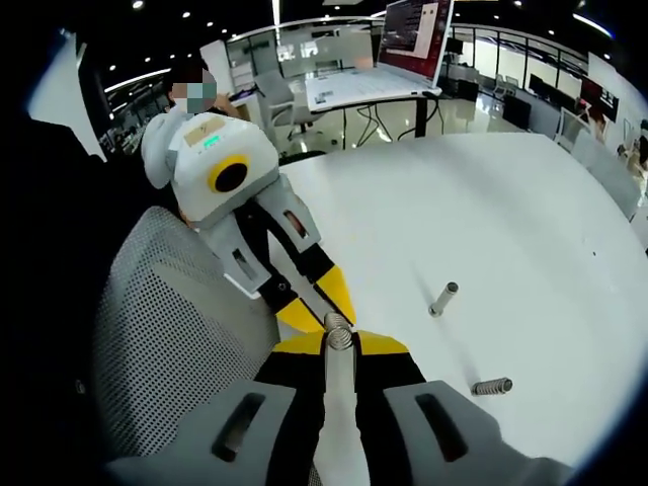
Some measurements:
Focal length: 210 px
[request] Estimate the distance between the camera and the surface at 483,387. No need to be exact. Don't use digits.
[reply] Thirteen centimetres
[request] Depth reading at the surface at 458,277? No need to be exact. Don't use digits.
[reply] Twenty-three centimetres
[request] How much distance separates the camera from the surface at 240,106? No need to be exact. Don't use digits.
[reply] One hundred forty-eight centimetres
[request] Who is nearer to the camera, the surface at 467,198 or the surface at 376,350?
[reply] The surface at 376,350
[request] Which is nearer to the camera, would you say: the surface at 390,112 or the surface at 277,266?
[reply] The surface at 277,266
